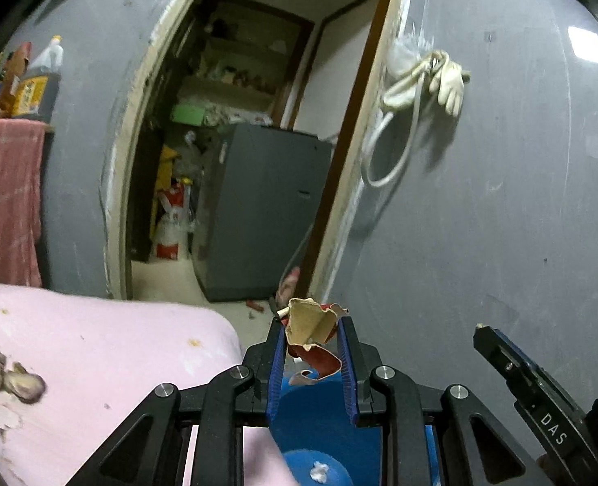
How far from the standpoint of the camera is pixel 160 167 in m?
1.31

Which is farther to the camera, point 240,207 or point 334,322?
point 240,207

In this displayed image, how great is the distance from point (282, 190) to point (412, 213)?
600mm

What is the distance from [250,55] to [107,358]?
2.13 m

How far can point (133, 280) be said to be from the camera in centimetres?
112.6

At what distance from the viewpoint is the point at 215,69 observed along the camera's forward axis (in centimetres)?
149.2

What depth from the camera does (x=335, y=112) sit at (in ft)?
4.06

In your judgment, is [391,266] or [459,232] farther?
[391,266]

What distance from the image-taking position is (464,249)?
563 millimetres

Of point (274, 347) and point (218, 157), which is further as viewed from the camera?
point (218, 157)

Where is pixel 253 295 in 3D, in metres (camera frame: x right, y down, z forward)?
(-0.236, 0.267, 1.260)

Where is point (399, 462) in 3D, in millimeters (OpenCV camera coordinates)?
(21, 47, 35)

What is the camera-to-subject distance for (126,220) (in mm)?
595

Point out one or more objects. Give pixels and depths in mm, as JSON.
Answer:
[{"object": "blue bin", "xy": [328, 418], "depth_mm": 373}, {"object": "pink bench", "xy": [104, 353], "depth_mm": 173}]

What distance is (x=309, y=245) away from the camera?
0.98 meters

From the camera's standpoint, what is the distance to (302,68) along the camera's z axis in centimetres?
162.3

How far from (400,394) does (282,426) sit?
0.39 metres

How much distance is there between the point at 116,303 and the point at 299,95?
1.86 m
